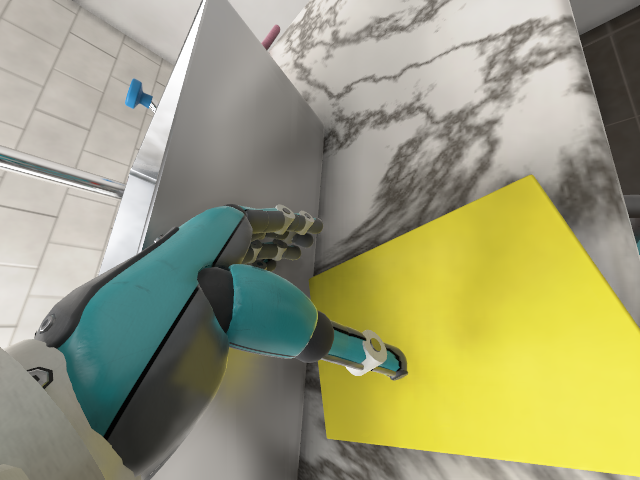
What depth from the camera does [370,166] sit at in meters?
0.195

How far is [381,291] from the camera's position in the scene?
12.6cm

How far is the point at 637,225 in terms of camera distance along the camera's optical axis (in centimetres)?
21.4

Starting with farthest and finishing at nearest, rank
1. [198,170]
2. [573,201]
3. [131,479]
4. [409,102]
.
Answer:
[409,102] > [198,170] > [573,201] > [131,479]

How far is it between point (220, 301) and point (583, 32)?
1.325 meters

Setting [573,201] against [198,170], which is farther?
[198,170]

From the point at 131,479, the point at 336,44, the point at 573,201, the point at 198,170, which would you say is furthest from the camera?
the point at 336,44

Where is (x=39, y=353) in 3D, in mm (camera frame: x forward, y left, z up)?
(36, 42, -17)

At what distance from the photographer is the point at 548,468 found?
0.093m

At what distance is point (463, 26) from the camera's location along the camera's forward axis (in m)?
0.164

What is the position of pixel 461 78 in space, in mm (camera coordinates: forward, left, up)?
(156, -91, 104)

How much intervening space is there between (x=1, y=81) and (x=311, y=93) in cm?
98.0

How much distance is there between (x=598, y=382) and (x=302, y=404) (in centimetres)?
17.0

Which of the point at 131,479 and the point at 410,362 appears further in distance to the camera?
the point at 410,362

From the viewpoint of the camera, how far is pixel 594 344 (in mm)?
72

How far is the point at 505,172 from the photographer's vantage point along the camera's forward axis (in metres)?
0.126

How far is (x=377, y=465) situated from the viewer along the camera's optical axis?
0.138m

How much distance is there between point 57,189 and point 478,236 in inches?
41.32

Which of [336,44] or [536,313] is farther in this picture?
[336,44]

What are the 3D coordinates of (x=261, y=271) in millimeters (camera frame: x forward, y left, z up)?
(62, 15, -8)

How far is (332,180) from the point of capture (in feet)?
0.739

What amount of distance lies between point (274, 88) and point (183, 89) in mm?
80

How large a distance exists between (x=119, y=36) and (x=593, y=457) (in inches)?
54.69
